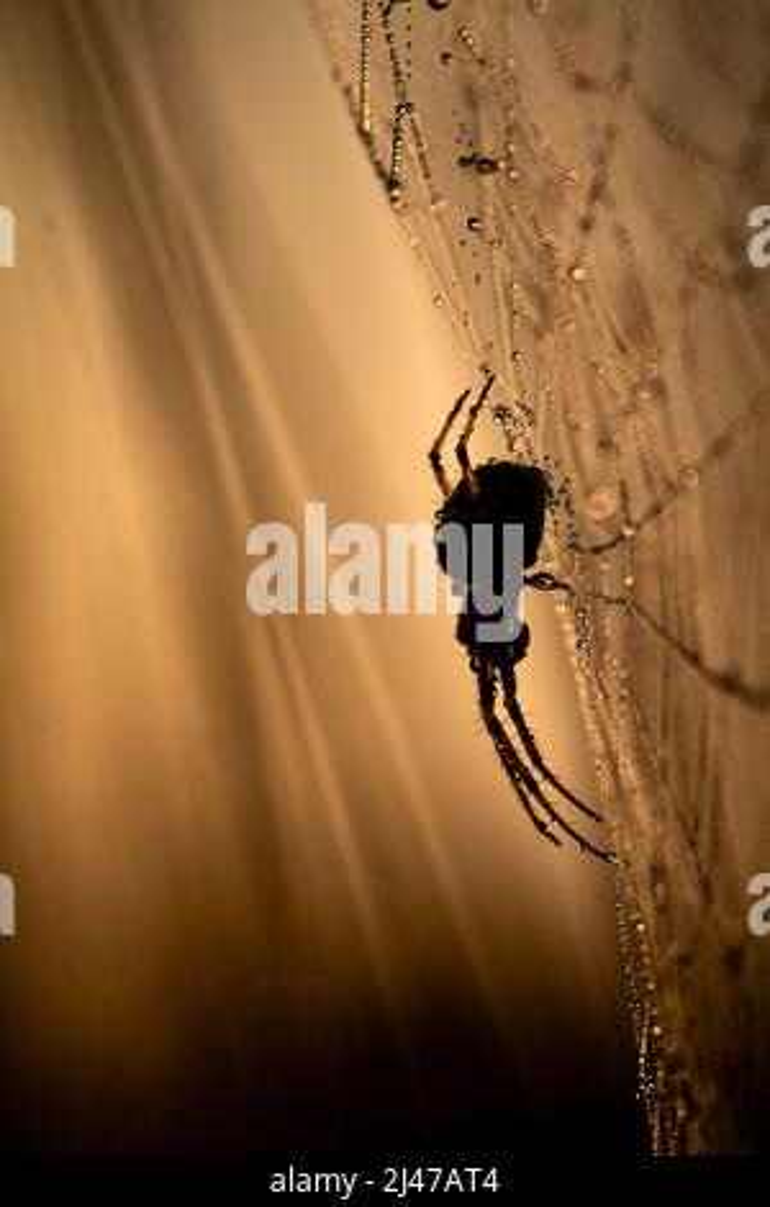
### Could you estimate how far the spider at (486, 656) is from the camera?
8 centimetres

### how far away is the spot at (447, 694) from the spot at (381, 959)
2 centimetres

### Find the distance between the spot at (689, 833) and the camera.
8 centimetres

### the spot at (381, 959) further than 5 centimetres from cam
yes

